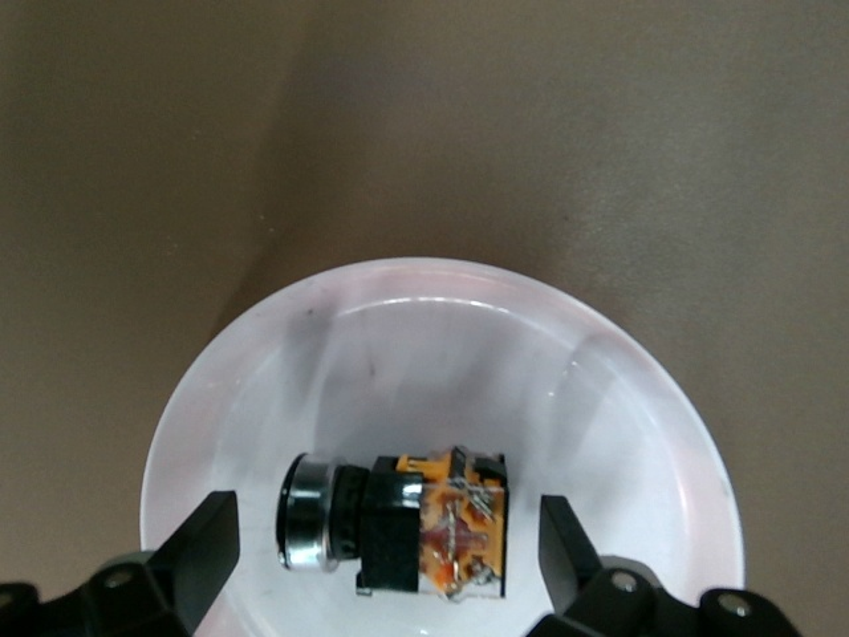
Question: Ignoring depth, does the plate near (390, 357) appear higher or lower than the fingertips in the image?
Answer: The plate near (390, 357) is higher in the image.

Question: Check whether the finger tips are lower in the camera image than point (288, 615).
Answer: No.

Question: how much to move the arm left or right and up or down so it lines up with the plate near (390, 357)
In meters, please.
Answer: Go 0.001m to the left and 0.047m up.

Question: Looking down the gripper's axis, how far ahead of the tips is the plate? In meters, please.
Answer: Looks like 0.008m.

